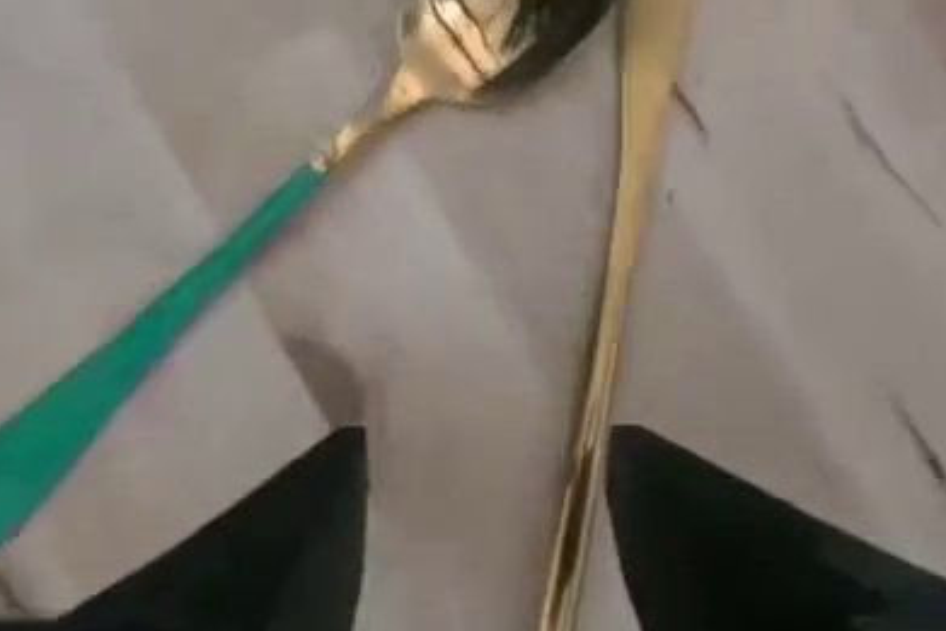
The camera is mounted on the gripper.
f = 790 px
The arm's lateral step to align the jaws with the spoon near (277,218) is 0.04 m to the left.
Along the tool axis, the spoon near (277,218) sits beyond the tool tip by 0.07 m.
